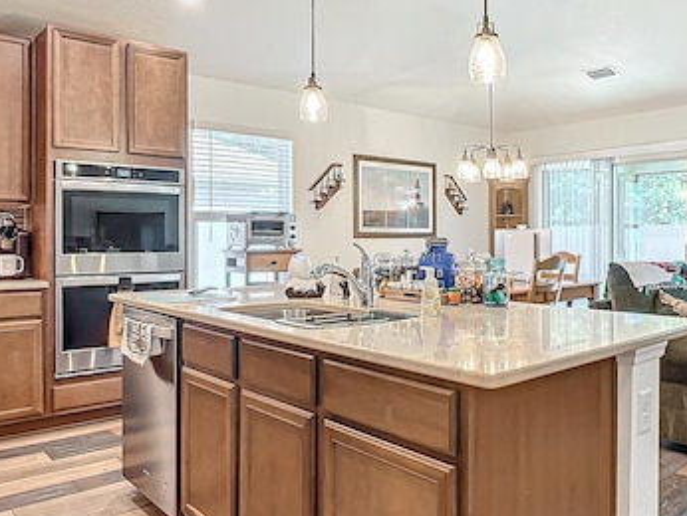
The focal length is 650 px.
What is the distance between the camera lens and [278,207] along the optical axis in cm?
581

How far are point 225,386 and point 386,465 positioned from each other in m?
0.88

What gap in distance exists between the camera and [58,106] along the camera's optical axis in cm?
417

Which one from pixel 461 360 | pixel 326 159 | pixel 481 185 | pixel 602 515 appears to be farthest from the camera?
pixel 481 185

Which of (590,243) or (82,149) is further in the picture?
(590,243)

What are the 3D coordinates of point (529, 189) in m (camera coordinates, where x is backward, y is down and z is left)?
(-7.36, -0.81, -2.20)

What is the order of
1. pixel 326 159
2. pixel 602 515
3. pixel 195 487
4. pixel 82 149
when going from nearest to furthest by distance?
pixel 602 515
pixel 195 487
pixel 82 149
pixel 326 159

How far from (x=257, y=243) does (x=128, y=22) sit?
1911 mm

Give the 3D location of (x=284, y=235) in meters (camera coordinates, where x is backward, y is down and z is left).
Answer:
(-5.57, -0.20, 0.46)

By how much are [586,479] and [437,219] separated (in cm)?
541

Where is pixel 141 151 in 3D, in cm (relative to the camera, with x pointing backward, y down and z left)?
(-447, -71, 129)

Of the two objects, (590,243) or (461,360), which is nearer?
(461,360)

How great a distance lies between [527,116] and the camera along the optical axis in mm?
6670

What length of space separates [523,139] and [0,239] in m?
5.33

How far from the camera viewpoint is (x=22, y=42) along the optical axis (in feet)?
14.0

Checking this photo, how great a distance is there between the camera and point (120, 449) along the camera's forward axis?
386 centimetres

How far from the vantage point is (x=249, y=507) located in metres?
2.28

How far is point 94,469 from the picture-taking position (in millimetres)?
3589

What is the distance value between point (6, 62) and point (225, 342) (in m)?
2.87

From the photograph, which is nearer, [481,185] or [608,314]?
[608,314]

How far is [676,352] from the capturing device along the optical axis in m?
3.10

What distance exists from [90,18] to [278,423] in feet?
10.5

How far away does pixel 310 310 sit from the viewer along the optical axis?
9.14 ft
